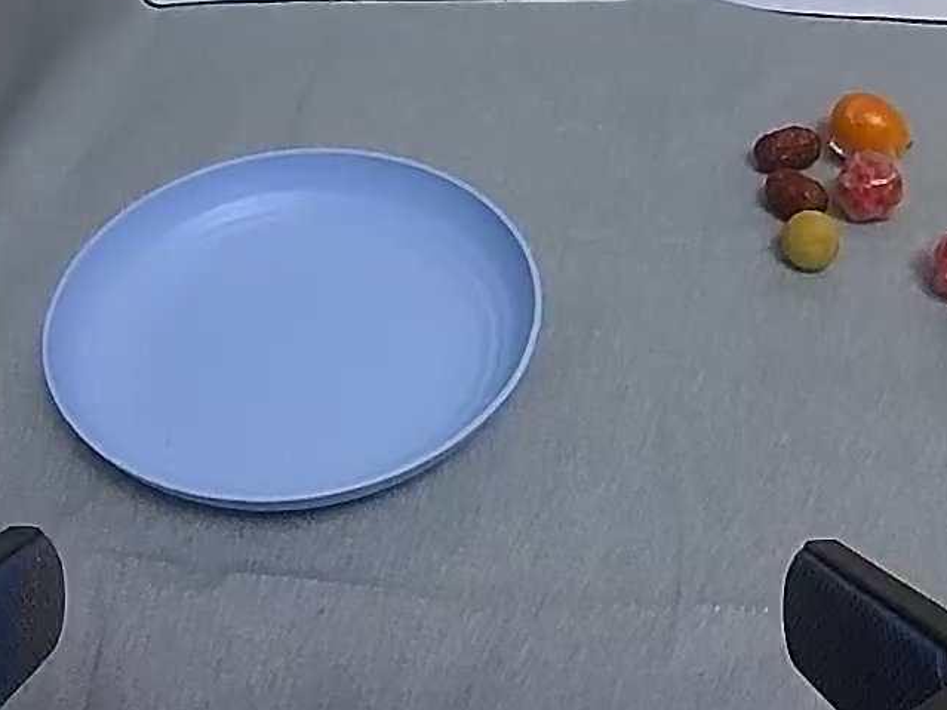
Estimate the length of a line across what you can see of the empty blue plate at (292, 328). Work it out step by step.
Real size ≈ 20.3 cm
Opposite edges: (48, 391), (535, 270)
Apparent size = √((535 − 48)² + (391 − 270)²) = 502 px
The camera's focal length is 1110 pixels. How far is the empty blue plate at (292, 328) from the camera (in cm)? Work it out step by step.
Distance from the camera = focal length × real size / apparent size = 1110 × 20.3 / 502 = 44.9 cm
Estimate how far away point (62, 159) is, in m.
0.570
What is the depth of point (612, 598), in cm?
36.1
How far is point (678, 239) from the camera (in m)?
0.496
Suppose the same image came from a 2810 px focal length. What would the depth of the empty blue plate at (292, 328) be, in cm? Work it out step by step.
Distance from the camera = focal length × real size / apparent size = 2810 × 20.3 / 502 = 113.6 cm
